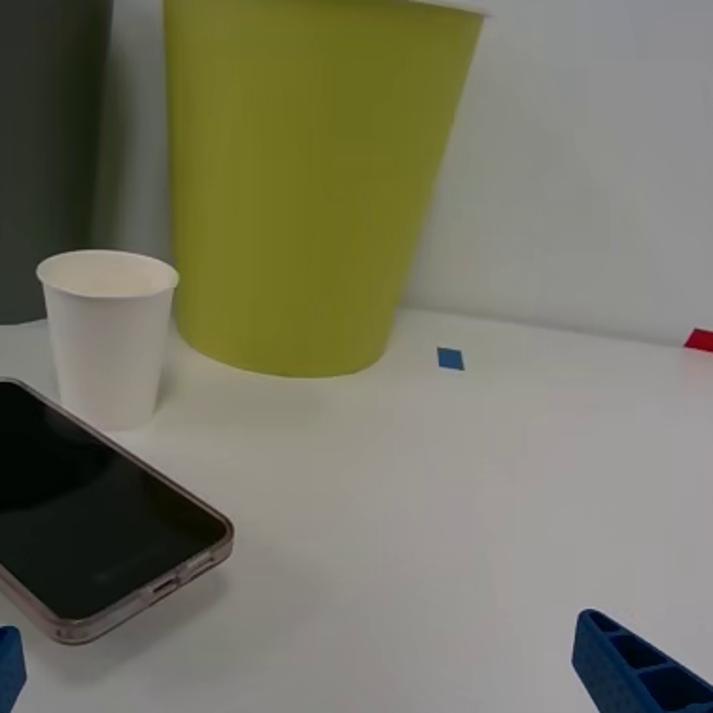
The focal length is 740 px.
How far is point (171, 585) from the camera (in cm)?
26.3
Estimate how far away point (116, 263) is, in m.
0.414
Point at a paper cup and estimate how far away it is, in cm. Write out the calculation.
Location: (108, 330)
Endpoints: (50, 328), (163, 349)
Apparent span = √((163 - 50)² + (349 - 328)²) = 115 px
Physical span ≈ 5.9 cm
Depth = focal length · physical span / apparent span = 740 · 5.9 / 115 = 38.0 cm
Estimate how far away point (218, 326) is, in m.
0.490
